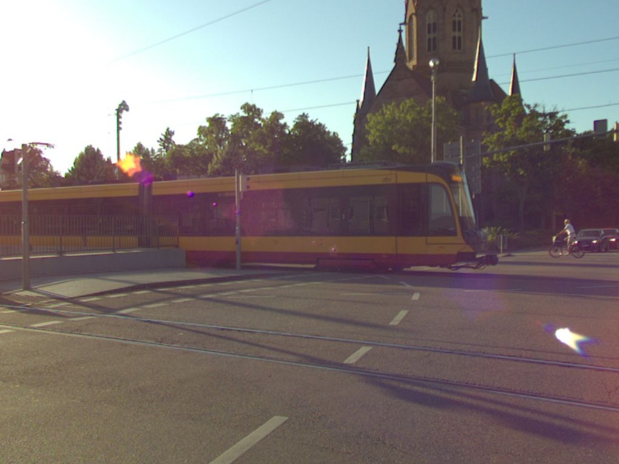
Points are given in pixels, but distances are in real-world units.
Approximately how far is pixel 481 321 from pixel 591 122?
24876 millimetres

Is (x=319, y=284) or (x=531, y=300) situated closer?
(x=531, y=300)

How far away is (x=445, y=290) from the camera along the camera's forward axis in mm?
14407

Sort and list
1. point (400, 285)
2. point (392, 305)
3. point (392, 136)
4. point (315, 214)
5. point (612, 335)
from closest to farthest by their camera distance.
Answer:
1. point (612, 335)
2. point (392, 305)
3. point (400, 285)
4. point (315, 214)
5. point (392, 136)

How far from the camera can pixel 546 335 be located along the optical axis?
8333 millimetres

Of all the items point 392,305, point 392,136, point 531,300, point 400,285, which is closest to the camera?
point 392,305

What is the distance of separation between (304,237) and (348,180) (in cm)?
240

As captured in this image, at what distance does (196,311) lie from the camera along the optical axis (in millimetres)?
11030

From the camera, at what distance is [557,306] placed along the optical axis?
11167 mm

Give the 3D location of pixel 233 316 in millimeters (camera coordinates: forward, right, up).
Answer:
(10517, -1255, -1341)

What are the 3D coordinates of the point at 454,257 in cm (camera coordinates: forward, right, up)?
(1889, 423, -71)

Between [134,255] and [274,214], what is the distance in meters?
4.87

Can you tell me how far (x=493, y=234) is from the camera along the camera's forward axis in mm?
18731

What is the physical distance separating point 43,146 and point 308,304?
2269cm

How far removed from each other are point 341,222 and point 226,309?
12294 mm

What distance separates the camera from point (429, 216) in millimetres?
19106

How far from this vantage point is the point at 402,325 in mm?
9265

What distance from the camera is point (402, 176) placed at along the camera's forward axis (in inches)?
769

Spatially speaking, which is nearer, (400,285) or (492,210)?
(400,285)

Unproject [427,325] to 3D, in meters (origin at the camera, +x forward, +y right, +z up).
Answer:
(9.26, 1.68, -1.29)

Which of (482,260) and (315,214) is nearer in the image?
(482,260)

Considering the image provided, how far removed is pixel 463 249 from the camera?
61.7ft

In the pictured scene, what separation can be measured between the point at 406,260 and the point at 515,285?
437 cm
